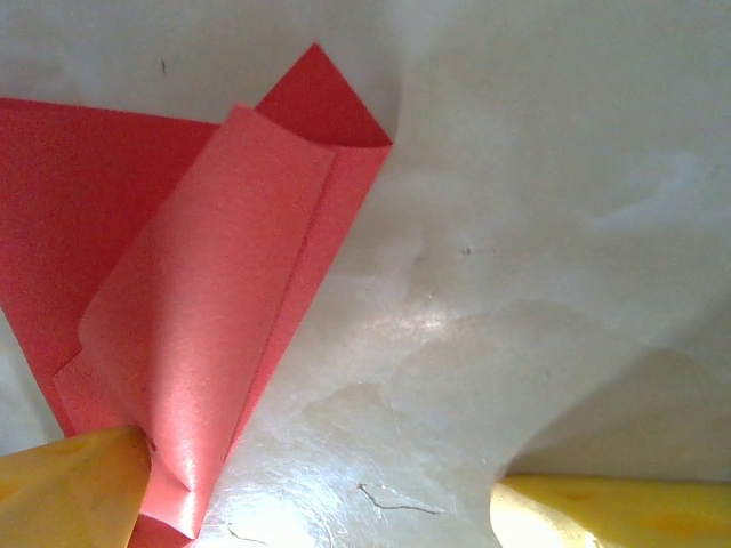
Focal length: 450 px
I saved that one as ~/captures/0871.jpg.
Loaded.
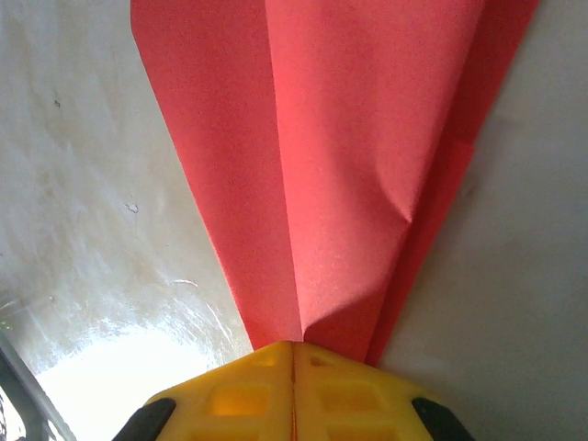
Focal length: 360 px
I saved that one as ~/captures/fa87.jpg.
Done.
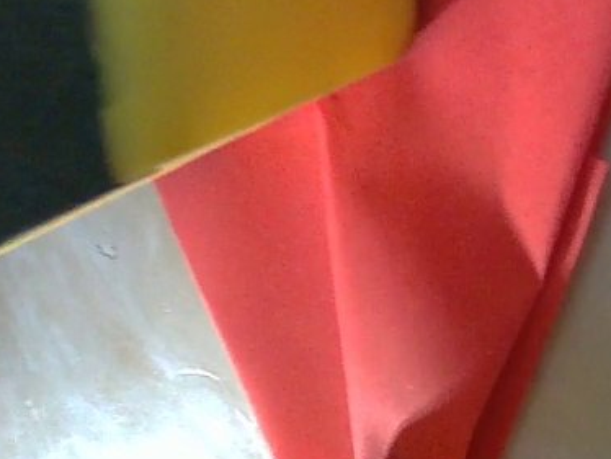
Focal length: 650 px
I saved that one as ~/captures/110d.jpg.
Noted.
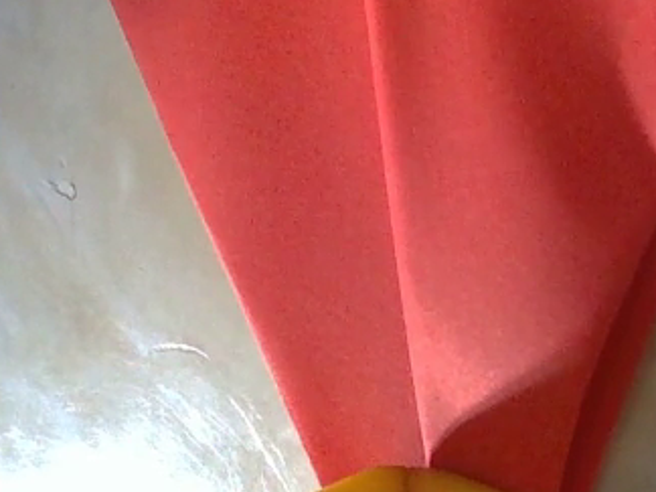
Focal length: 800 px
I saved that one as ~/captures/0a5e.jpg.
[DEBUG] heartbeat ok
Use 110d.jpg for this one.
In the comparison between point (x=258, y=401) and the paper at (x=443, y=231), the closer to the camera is the paper at (x=443, y=231).
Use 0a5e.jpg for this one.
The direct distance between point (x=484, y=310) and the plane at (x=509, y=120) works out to 20 mm.
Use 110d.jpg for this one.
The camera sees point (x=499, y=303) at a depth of 73 mm.
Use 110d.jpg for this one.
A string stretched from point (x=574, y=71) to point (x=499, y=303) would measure 27 mm.
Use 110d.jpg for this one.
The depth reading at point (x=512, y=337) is 73 mm.
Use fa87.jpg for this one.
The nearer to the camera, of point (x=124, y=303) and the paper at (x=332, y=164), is the paper at (x=332, y=164).
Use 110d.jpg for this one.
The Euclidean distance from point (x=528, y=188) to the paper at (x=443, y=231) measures 12 mm.
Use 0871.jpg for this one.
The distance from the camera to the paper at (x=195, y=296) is 74 mm.
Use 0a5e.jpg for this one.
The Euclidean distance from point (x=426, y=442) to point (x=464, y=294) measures 20 mm.
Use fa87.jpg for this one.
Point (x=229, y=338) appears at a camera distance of 109 mm.
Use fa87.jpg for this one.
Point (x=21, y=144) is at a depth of 166 mm.
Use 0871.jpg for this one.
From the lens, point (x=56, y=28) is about 62 mm away.
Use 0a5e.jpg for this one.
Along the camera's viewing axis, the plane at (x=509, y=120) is 72 mm out.
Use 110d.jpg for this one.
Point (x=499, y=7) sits 66 mm from the camera.
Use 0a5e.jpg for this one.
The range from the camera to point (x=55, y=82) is 124 mm.
